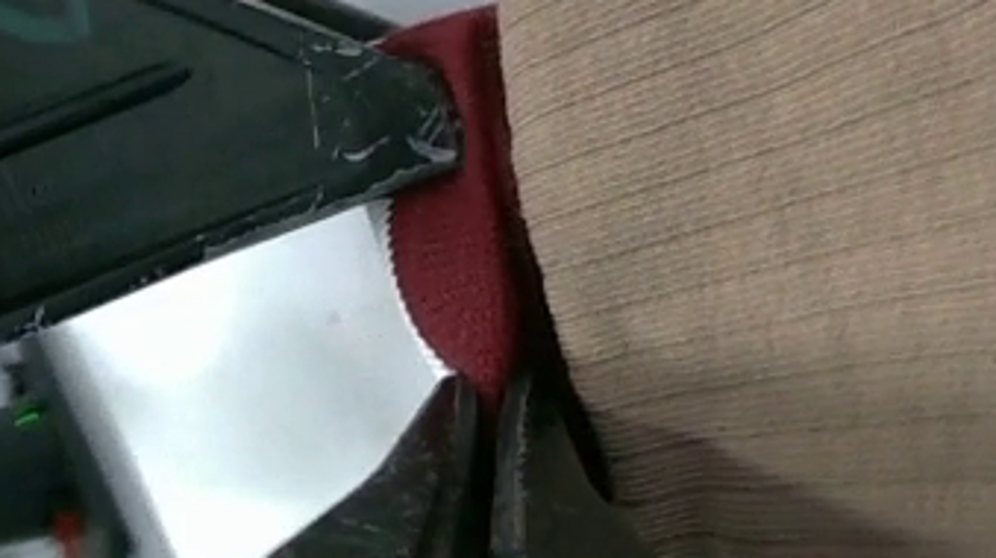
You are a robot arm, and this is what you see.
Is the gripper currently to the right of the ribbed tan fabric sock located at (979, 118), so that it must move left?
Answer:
Nope
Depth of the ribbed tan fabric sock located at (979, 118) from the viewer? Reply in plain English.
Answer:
I'd say 0.101 metres.
